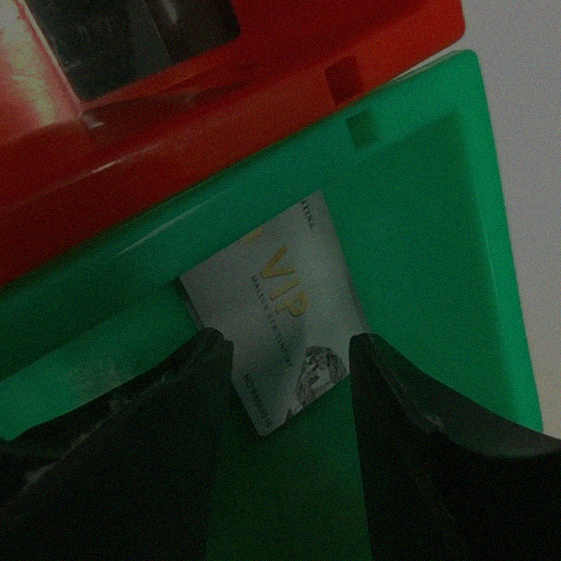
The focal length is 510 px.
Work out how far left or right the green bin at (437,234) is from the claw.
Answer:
right by 1.5 in
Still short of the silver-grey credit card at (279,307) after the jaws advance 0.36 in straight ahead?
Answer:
yes
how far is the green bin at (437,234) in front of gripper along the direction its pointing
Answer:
0.4 in
